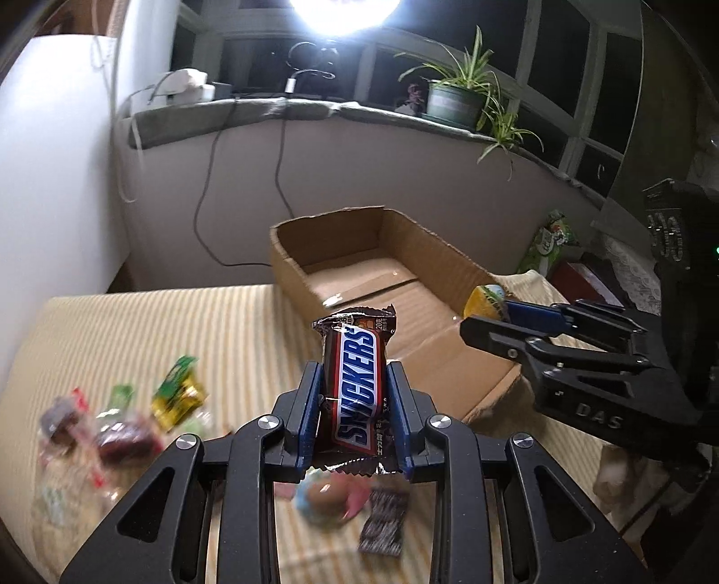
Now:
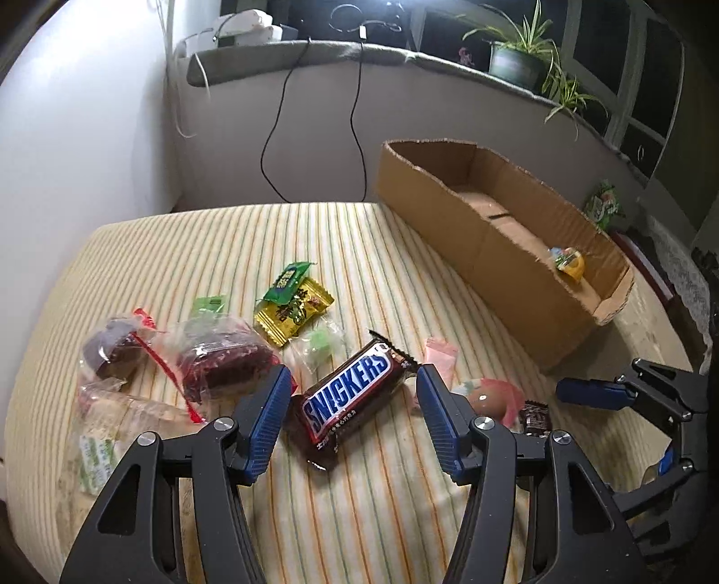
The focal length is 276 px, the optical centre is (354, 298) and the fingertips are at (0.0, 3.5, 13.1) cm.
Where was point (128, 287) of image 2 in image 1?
[68, 370]
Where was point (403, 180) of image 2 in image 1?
[283, 268]
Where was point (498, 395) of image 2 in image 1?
[341, 486]
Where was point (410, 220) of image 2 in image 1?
[296, 305]
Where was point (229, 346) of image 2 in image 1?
[129, 431]
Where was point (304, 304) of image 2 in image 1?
[183, 398]
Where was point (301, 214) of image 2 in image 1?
[200, 302]
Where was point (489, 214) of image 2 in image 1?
[382, 287]
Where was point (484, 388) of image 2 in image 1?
[328, 478]
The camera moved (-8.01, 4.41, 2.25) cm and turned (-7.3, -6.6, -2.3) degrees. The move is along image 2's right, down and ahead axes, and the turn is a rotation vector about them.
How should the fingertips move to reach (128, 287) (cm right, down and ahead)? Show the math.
In image 1: (68, 370)
Lens distortion: too large to triangulate
Depth ≈ 17.0 cm
Right of the camera ≈ -18.5 cm
Down from the camera ≈ -0.9 cm
From the fingertips = (right, down, depth) - fingertips = (-18.5, -0.9, 17.0) - (0.0, 3.5, 13.1) = (-18.5, -4.4, 3.9) cm
Between the fingers? no
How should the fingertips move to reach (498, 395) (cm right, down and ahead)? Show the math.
In image 1: (341, 486)
Lens distortion: too large to triangulate
Depth ≈ 13.8 cm
Right of the camera ≈ 8.4 cm
Down from the camera ≈ 5.6 cm
From the fingertips = (right, down, depth) - fingertips = (8.4, 5.6, 13.8) - (0.0, 3.5, 13.1) = (8.4, 2.1, 0.7) cm
Between the fingers? no
